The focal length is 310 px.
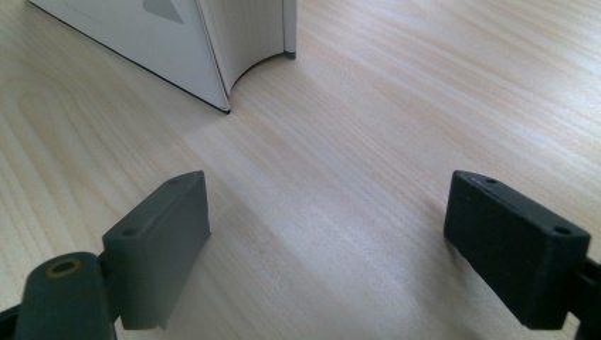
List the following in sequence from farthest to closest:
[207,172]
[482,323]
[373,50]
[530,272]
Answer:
[373,50] > [207,172] > [482,323] > [530,272]

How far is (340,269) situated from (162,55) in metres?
0.096

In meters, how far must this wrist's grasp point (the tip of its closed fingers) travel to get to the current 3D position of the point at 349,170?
0.012

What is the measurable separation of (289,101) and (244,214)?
53 mm

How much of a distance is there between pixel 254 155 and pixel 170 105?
4.5 cm

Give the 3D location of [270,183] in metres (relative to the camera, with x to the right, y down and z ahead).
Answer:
(-0.011, 0.005, 0.113)

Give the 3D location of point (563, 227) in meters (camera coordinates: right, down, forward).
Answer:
(0.051, 0.011, 0.060)

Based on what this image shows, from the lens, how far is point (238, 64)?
0.130 m

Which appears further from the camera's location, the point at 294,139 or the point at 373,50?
the point at 373,50

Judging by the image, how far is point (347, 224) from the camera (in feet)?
0.345

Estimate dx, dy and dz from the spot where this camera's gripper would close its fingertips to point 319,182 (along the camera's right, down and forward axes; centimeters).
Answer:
(-0.2, -0.2, 0.1)

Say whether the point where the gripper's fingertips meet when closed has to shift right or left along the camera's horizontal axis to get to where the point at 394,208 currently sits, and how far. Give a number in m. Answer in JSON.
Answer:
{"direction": "right", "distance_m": 0.024}

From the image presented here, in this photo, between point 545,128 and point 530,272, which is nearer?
point 530,272

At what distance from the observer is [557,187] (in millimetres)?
111

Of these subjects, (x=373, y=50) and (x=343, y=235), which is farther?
(x=373, y=50)

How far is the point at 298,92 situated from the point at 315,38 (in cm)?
3.6

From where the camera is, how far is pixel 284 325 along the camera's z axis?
0.090 m

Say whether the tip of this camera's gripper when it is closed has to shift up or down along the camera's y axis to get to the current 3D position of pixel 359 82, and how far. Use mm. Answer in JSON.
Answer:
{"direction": "up", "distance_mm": 45}

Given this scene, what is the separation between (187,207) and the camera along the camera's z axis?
0.252 ft

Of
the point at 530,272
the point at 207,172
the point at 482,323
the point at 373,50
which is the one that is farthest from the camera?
the point at 373,50

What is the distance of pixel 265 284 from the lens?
96 millimetres

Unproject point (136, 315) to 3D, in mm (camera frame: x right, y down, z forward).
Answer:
(-34, 30, 63)

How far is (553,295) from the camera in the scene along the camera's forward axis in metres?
0.061

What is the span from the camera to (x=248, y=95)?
13.3cm

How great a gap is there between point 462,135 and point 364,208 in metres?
0.053

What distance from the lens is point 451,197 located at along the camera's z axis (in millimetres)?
87

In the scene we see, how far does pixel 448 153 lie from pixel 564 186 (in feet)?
0.137
